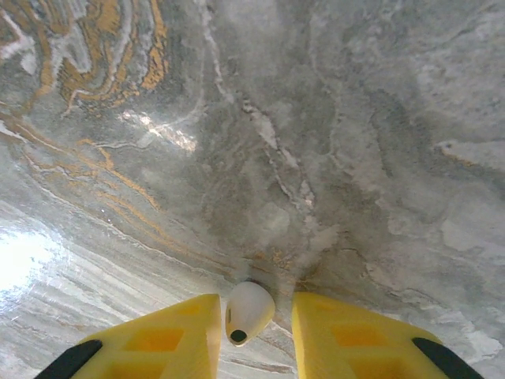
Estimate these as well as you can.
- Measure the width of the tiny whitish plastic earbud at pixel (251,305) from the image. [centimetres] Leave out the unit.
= 1.6
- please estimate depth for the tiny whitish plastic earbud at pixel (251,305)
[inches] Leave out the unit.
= 3.3
